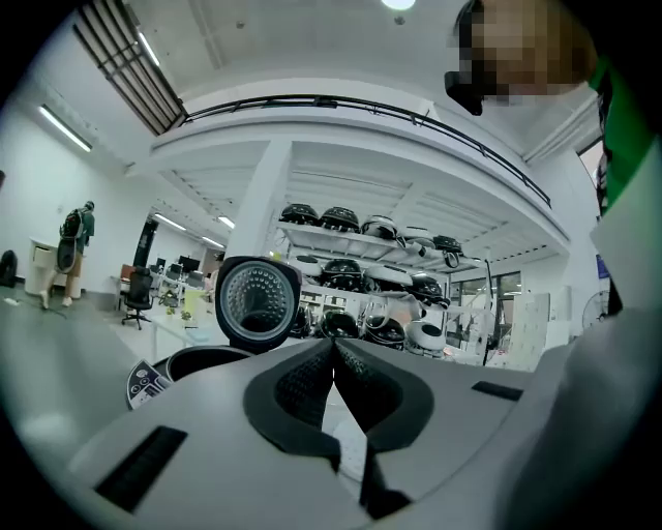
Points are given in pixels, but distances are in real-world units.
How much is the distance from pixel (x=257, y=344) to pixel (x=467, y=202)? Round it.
279 cm
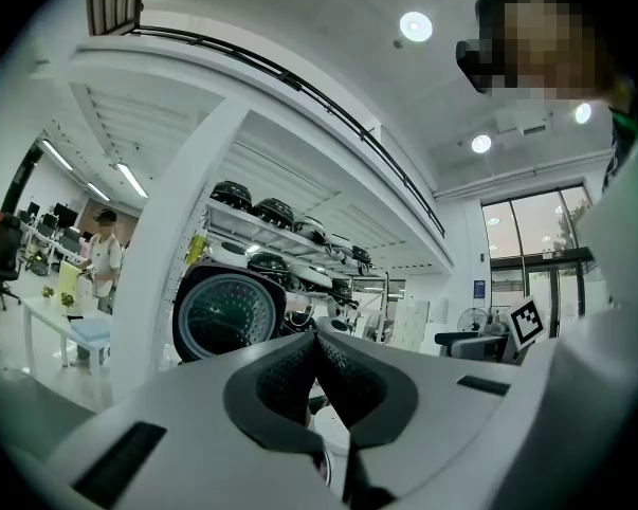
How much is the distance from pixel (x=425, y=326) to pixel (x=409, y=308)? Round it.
68 cm
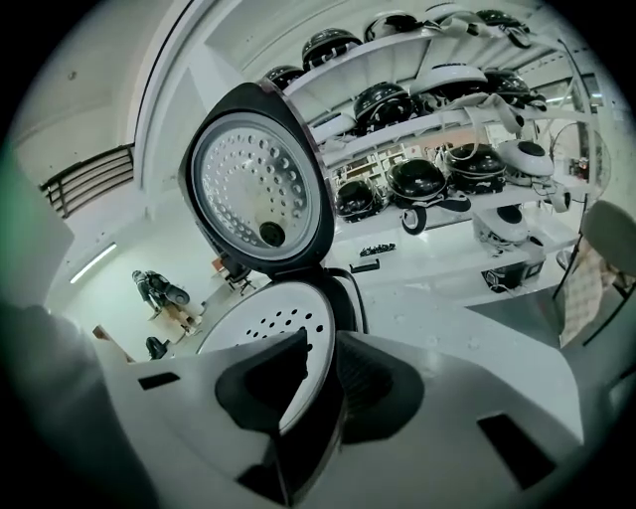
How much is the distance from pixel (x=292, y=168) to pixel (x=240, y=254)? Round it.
20 cm
